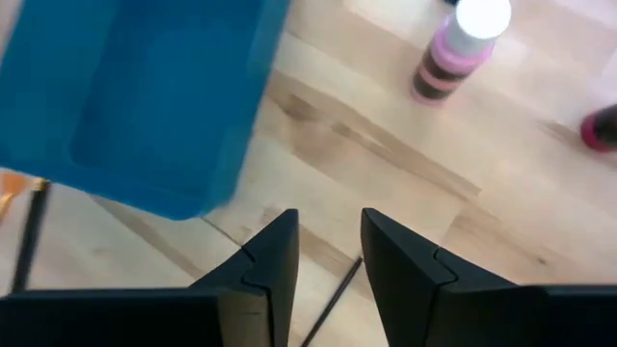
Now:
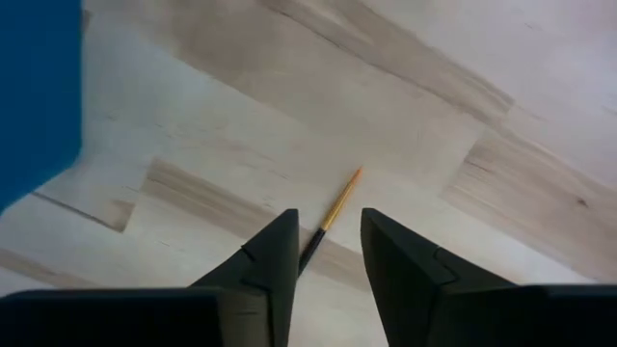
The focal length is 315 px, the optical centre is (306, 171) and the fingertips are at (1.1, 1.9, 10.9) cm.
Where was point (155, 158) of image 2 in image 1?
[271, 204]
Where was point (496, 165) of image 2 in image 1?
[474, 229]
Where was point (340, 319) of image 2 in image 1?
[367, 333]
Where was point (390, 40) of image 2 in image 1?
[403, 152]
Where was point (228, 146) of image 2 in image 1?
[313, 202]
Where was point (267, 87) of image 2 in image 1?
[337, 172]
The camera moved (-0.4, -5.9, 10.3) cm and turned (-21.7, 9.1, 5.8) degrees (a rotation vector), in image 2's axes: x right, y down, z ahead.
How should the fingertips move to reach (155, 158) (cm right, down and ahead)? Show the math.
Same point in image 1: (271, 204)
Lens distortion: small
With the camera's turn undone = (271, 204) rotated by (21.7, -9.1, -5.8) degrees = (214, 88)
Disparity in y = 88 − 158 = -70 px
Pixels from centre = 88 − 171 = -83 px
Depth = (focal length × move down − pixels from centre × move ahead) / disparity = (315 × (-5.9) − (-83) × 10.3) / (-70) = (-1858.5 − (-854.9)) / (-70) = -1003.6 / (-70) = 14.3 cm
Right of the camera = (x − centre x) × depth / focal length = (155 − 306) × 14.3 / 315 = -6.9 cm
Down from the camera = (y − centre y) × depth / focal length = (158 − 171) × 14.3 / 315 = -0.6 cm
From the fingertips = (right, down, depth) − fingertips = (-6.9, -0.6, 14.3) − (1.1, 1.9, 10.9) = (-8.0, -2.5, 3.4) cm
Between the fingers? no
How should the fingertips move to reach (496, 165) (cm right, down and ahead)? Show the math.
Same point in image 1: (474, 229)
Lens distortion: small
With the camera's turn undone = (474, 229) rotated by (21.7, -9.1, -5.8) degrees = (414, 94)
Disparity in x = 414 − 496 = -82 px
Pixels from centre = 414 − 306 = 108 px
Depth = (focal length × move right − pixels from centre × move ahead) / disparity = (315 × (-0.4) − 108 × 10.3) / (-82) = (-126 − 1112.4) / (-82) = -1238.4 / (-82) = 15.1 cm
Right of the camera = (x − centre x) × depth / focal length = (496 − 306) × 15.1 / 315 = 9.1 cm
Down from the camera = (y − centre y) × depth / focal length = (165 − 171) × 15.1 / 315 = -0.3 cm
From the fingertips = (right, down, depth) − fingertips = (9.1, -0.3, 15.1) − (1.1, 1.9, 10.9) = (8.0, -2.2, 4.2) cm
Between the fingers? no
